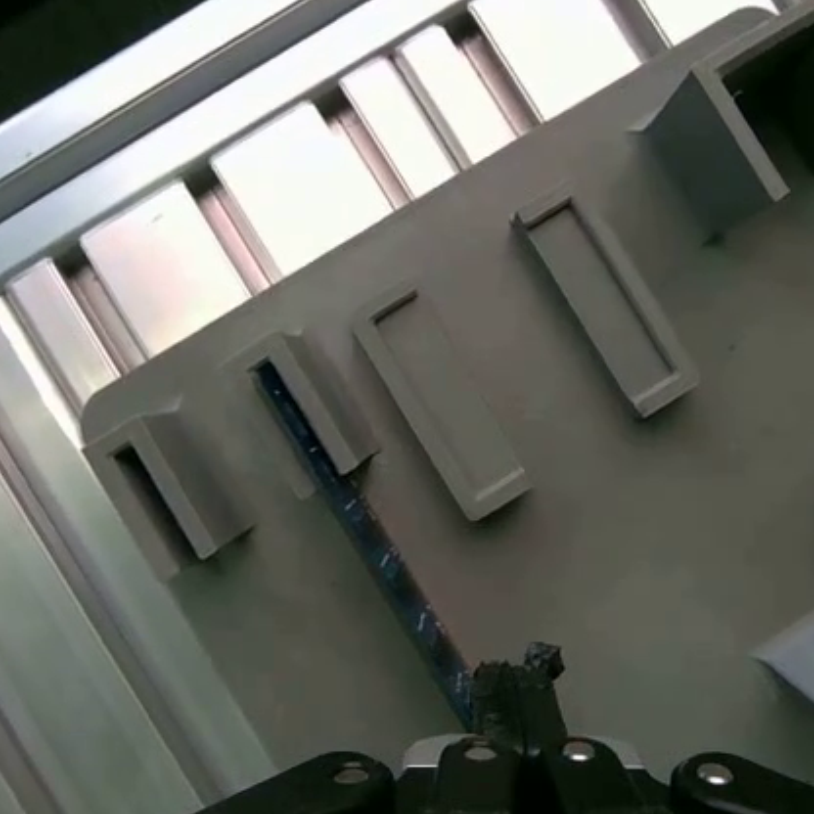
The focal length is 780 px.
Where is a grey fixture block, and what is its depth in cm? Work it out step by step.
Position in the image: (582, 253)
Endpoints: (545, 198), (673, 400)
Size in the image = sqrt((673 - 545)**2 + (400 - 198)**2) = 239 px
Actual size ~ 5.6 cm
Depth = focal length * actual size / size in the image = 780 * 5.6 / 239 = 18.3 cm
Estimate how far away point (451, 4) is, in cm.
20.2
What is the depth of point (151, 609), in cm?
19.7
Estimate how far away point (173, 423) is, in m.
0.186
